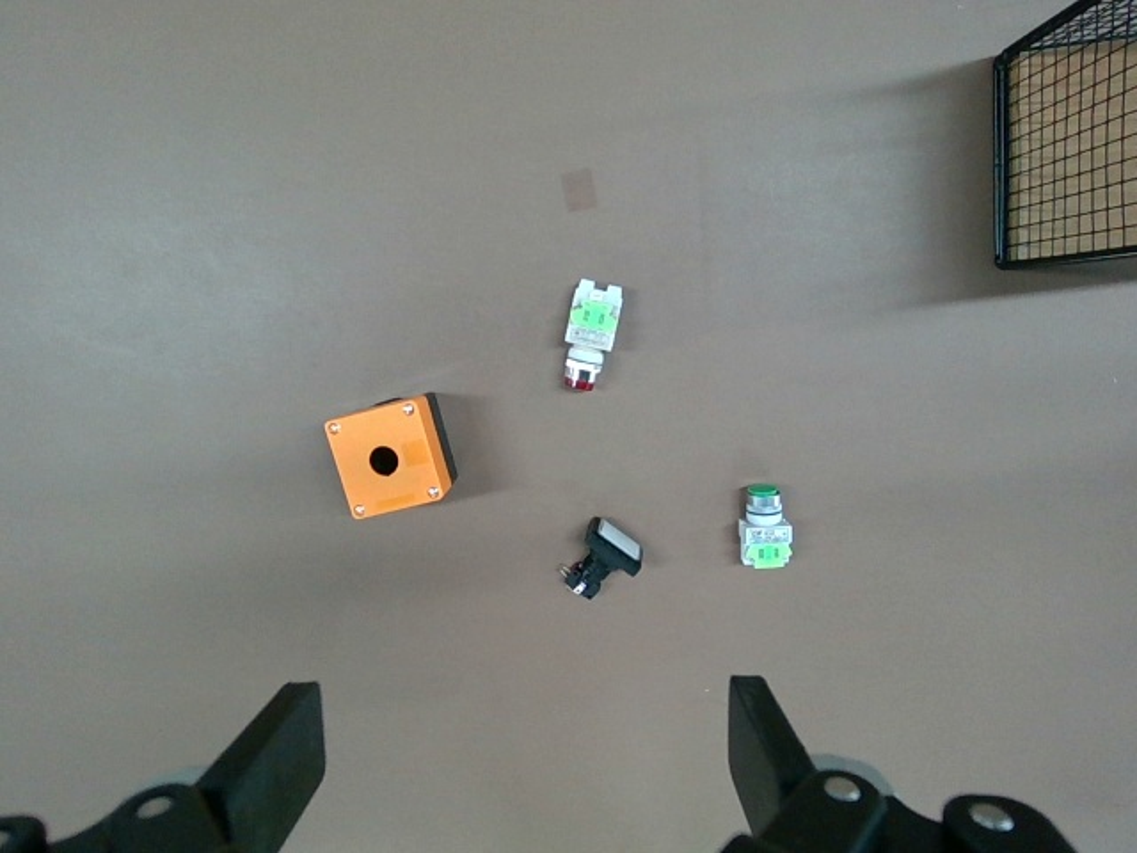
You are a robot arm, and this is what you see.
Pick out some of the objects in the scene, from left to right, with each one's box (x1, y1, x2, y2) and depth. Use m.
- orange box: [325, 393, 457, 519], 0.517 m
- black wire mesh basket: [995, 0, 1137, 268], 0.510 m

